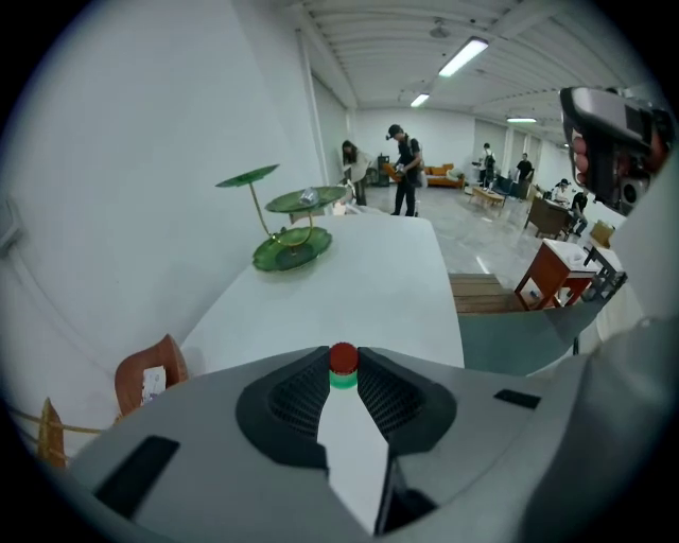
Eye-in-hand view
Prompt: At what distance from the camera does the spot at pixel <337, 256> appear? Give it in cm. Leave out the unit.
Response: 47.7

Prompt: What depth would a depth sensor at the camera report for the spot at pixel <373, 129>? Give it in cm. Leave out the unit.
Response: 403.3

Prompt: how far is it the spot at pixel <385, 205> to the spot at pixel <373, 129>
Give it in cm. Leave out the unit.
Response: 280.7

